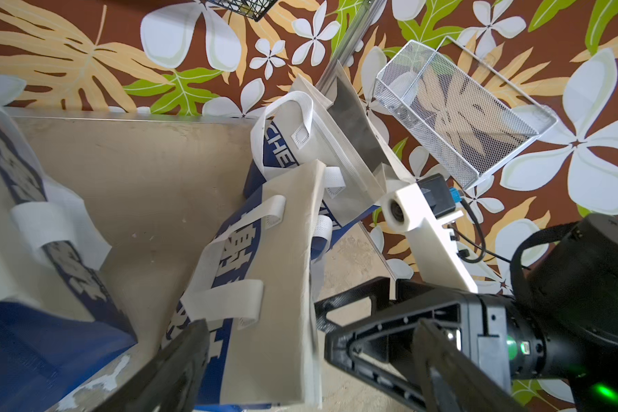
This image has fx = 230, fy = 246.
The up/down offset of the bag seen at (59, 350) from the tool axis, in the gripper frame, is 0.100 m down.
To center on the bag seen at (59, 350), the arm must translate left.
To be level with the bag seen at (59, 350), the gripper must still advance 0.057 m.
